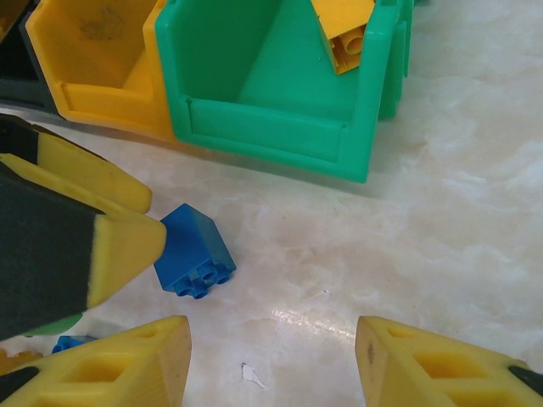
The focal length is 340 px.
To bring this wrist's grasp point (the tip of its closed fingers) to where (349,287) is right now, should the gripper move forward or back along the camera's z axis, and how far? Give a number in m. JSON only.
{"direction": "forward", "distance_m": 0.080}

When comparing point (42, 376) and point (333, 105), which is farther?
point (333, 105)

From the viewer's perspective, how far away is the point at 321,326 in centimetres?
17.2

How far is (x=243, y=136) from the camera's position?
0.18 meters

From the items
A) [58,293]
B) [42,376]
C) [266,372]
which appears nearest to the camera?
[42,376]

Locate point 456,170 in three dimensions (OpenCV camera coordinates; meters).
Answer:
(0.098, -0.019, 0.176)

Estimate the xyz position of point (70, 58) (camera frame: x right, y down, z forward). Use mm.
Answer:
(-150, -111, 247)

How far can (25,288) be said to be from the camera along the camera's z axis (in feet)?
0.34

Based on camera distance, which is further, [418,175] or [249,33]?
[249,33]

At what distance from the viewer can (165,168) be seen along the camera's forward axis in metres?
0.25

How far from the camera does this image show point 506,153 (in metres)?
0.17

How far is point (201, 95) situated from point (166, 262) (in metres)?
0.10

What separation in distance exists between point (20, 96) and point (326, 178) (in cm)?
27.3

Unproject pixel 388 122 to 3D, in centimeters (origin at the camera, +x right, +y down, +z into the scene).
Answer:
(6.9, -5.0, 19.8)

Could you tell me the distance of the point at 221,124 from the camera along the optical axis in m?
0.19

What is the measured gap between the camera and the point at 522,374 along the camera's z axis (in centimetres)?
6.1

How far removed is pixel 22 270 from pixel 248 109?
0.402 feet

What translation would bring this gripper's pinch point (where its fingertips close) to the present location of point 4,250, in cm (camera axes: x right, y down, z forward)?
(-7.9, -2.3, 0.3)

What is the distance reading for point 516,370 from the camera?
0.203ft

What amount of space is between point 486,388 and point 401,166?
0.473 feet

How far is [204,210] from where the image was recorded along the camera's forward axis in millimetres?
221

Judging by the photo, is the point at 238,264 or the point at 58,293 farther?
the point at 238,264

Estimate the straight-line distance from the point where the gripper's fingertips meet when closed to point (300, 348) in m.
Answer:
0.09

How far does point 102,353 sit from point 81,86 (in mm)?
227

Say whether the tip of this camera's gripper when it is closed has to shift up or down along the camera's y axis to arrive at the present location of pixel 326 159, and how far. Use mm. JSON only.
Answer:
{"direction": "up", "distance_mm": 59}

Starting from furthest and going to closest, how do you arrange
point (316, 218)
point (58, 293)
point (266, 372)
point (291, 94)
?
point (291, 94), point (316, 218), point (266, 372), point (58, 293)

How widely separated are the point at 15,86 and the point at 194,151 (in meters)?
0.18
